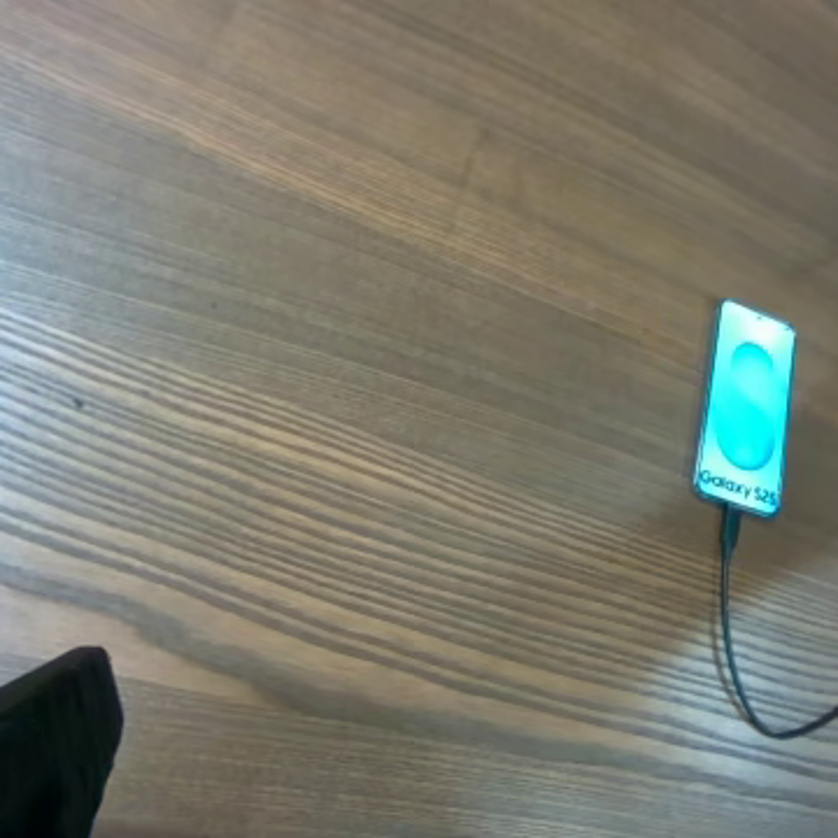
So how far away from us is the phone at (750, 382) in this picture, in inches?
21.0in
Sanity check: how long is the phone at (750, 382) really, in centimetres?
14.3cm
